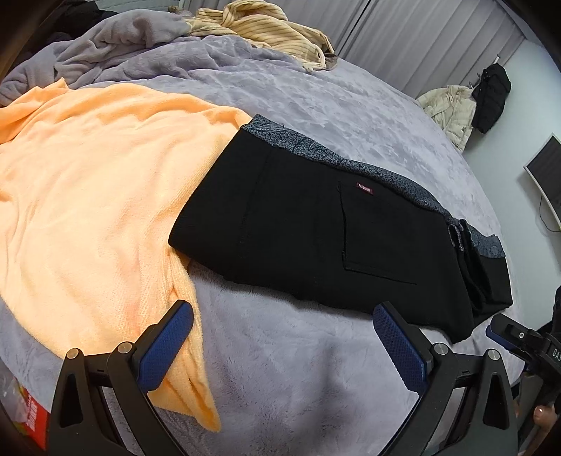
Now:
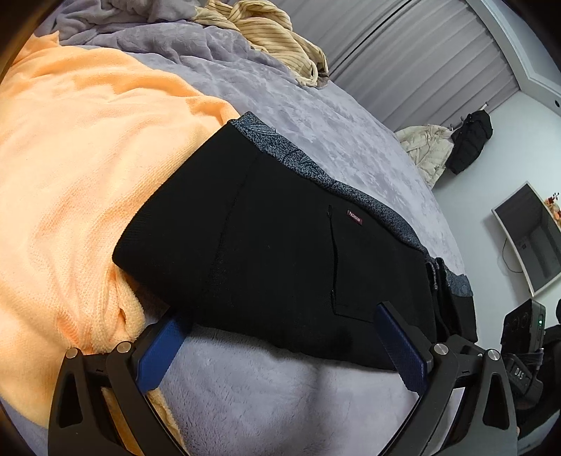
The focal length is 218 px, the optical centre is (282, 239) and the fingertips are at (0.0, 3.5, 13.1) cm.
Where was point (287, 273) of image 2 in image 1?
[301, 239]
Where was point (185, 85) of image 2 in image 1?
[199, 101]
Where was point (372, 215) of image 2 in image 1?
[384, 184]
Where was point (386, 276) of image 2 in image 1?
[400, 238]
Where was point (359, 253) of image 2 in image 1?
[369, 219]
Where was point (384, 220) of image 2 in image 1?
[396, 187]
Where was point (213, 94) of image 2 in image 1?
[226, 102]
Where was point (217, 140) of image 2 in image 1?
[235, 145]
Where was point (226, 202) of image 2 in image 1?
[246, 192]
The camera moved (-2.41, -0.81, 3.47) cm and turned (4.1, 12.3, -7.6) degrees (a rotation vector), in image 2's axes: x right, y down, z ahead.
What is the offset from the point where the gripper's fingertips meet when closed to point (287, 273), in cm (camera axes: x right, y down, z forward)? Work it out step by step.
In image 1: (301, 239)
Lens distortion: small
With the camera's turn undone = (301, 239) rotated by (-4.1, -12.3, 7.6) degrees = (253, 254)
Shift in x = 253 - 287 = -34 px
Pixels from centre = 253 - 282 = -29 px
Depth = (focal length * move right - pixels from centre * move ahead) / shift = (218 * (-2.41) - (-29) * 3.47) / (-34) = (-525.38 - (-100.63)) / (-34) = -424.75 / (-34) = 12.5 cm
Right of the camera = (x - centre x) * depth / focal length = (287 - 282) * 12.5 / 218 = 0.3 cm
Down from the camera = (y - centre y) * depth / focal length = (273 - 239) * 12.5 / 218 = 1.9 cm
Offset = (right, down, depth) - fingertips = (0.3, 1.9, 12.5) - (0.0, 3.5, 13.1) = (0.3, -1.6, -0.6) cm
If I closed now, would that point be between the fingertips? maybe
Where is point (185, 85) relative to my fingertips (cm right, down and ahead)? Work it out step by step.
In image 1: (199, 101)
Lens distortion: too large to triangulate
Estimated depth: about 18.8 cm
Right of the camera: about -11.3 cm
Down from the camera: about -18.1 cm
Offset = (right, down, depth) - fingertips = (-11.3, -18.1, 18.8) - (0.0, 3.5, 13.1) = (-11.3, -21.6, 5.7) cm
If I closed now, would that point be between the fingertips? no
